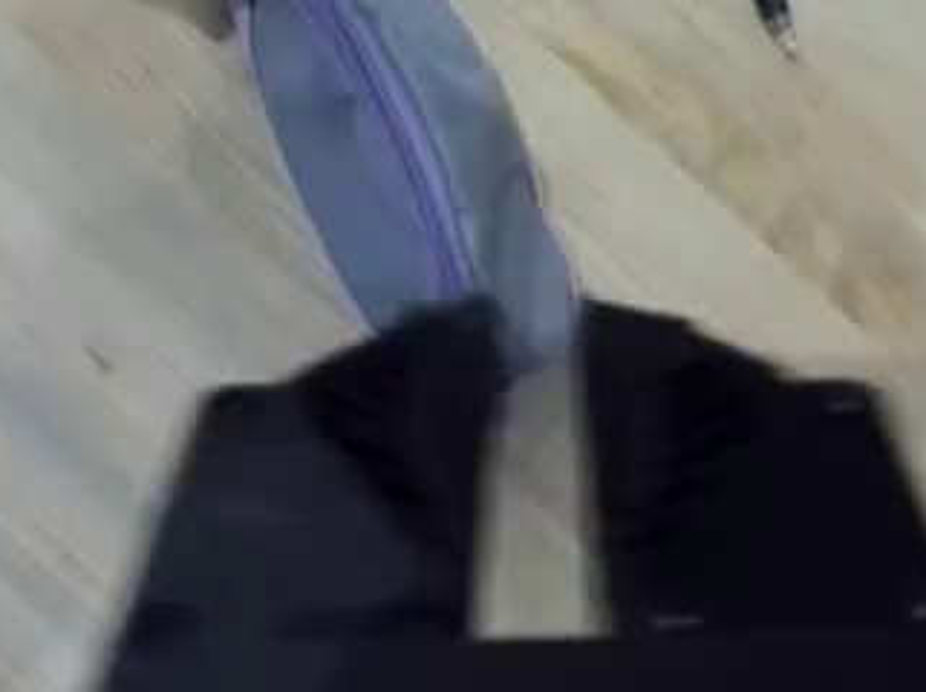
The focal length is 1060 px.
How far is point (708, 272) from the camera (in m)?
0.42
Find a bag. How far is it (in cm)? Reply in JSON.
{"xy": [393, 122], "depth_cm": 32.4}
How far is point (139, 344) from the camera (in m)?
0.41
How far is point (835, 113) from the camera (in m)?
0.43
